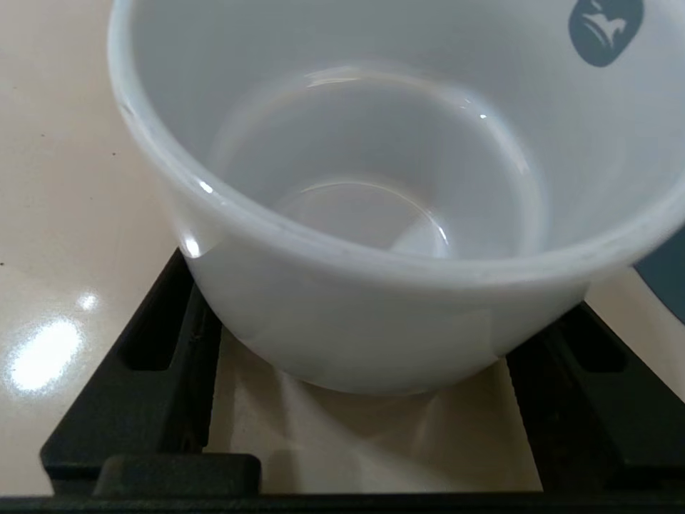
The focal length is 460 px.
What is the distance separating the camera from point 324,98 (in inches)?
5.27

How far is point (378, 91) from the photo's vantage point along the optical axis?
13.7 centimetres

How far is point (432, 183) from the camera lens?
0.478ft

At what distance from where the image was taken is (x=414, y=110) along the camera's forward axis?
0.456 feet

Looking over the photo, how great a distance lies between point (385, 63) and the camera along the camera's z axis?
13.1 cm

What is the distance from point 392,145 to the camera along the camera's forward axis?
0.146 m

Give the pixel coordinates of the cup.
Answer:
(415, 214)

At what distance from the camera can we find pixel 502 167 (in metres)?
0.128

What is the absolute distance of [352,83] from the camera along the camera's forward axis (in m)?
0.134
